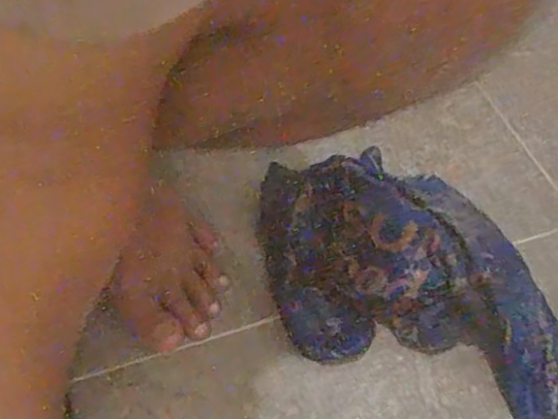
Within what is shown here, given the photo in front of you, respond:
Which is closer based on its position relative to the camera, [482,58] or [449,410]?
[482,58]

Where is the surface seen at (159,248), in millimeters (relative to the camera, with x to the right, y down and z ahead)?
(-102, 33, 494)

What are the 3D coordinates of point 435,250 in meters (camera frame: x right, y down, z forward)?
(0.120, 0.032, 0.462)

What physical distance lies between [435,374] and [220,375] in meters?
0.180

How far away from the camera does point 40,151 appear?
1.483 ft

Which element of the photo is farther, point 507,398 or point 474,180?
point 474,180

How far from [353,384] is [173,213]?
0.211m

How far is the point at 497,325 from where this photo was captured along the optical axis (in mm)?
480

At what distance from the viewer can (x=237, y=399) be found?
464 millimetres

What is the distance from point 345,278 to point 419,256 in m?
0.063

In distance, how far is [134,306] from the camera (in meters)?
0.472

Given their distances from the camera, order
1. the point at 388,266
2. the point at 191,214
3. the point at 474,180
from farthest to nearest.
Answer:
the point at 474,180 → the point at 191,214 → the point at 388,266

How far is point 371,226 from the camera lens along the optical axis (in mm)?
489

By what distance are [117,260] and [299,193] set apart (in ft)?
0.556

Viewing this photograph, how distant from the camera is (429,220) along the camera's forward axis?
1.550 feet

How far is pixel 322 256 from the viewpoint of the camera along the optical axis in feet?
1.641

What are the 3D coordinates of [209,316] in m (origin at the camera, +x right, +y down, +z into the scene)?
(-0.059, 0.091, 0.491)

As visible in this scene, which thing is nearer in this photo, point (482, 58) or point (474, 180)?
point (482, 58)

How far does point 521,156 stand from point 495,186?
5.9 centimetres

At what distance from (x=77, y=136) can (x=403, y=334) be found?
12.46 inches

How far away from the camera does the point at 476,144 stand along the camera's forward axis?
2.143 feet

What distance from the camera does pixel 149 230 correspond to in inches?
19.52

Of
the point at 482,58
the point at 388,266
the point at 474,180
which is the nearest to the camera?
the point at 482,58
